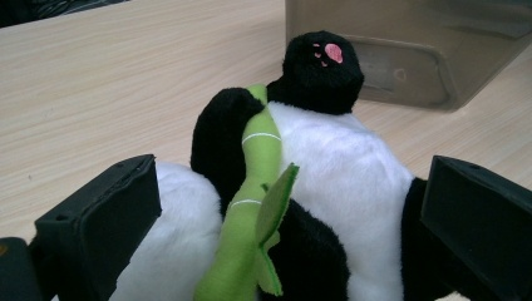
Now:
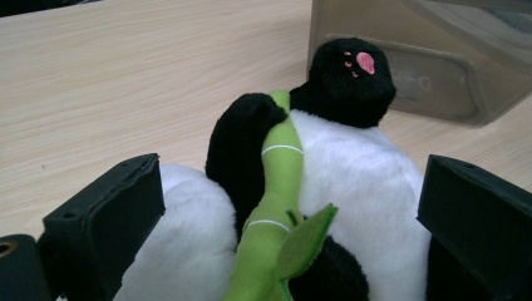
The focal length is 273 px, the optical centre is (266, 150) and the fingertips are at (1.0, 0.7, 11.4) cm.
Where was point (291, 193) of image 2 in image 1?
[270, 175]
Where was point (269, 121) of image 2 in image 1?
[247, 112]
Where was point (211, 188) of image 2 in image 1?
[196, 179]
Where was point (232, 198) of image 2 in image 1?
[217, 187]
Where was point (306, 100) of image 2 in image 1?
[282, 92]
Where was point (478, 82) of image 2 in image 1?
[448, 69]
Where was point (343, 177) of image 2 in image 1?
[318, 158]
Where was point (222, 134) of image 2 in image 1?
[204, 128]
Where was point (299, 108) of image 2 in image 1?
[276, 100]
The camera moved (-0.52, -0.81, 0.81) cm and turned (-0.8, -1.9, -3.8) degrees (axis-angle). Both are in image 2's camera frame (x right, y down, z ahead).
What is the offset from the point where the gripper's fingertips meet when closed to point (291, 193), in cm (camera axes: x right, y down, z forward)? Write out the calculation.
Same point in image 1: (270, 175)
Lens distortion: small
Without the rotation = (270, 175) rotated by (0.8, 1.9, 3.8) degrees = (278, 172)
Shift in y = 172 - 193 = -21 px
Pixels from centre = 172 - 150 = 22 px
Depth = (focal length * move down - pixels from centre * move ahead) / shift = (273 * (-0.81) - 22 * 0.81) / (-21) = (-221.13 - 17.82) / (-21) = -238.95 / (-21) = 11.4 cm
Right of the camera = (x - centre x) * depth / focal length = (291 - 266) * 11.4 / 273 = 1.0 cm
Down from the camera = (y - centre y) * depth / focal length = (193 - 150) * 11.4 / 273 = 1.8 cm
Offset = (right, down, depth) - fingertips = (1.0, 1.8, 11.4) - (1.0, 0.7, 11.4) = (0.0, 1.1, 0.0) cm
Between the fingers? yes
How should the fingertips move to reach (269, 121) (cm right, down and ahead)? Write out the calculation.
Same point in image 1: (247, 112)
Lens distortion: small
Without the rotation = (247, 112) rotated by (0.8, 1.9, 3.8) degrees = (259, 107)
Shift in y = 107 - 121 = -14 px
Pixels from centre = 107 - 150 = -43 px
Depth = (focal length * move down - pixels from centre * move ahead) / shift = (273 * (-0.81) - (-43) * 0.81) / (-14) = (-221.13 - (-34.83)) / (-14) = -186.3 / (-14) = 13.3 cm
Right of the camera = (x - centre x) * depth / focal length = (269 - 266) * 13.3 / 273 = 0.1 cm
Down from the camera = (y - centre y) * depth / focal length = (121 - 150) * 13.3 / 273 = -1.4 cm
Offset = (right, down, depth) - fingertips = (0.1, -1.4, 13.3) - (1.0, 0.7, 11.4) = (-0.9, -2.1, 1.9) cm
Between the fingers? no
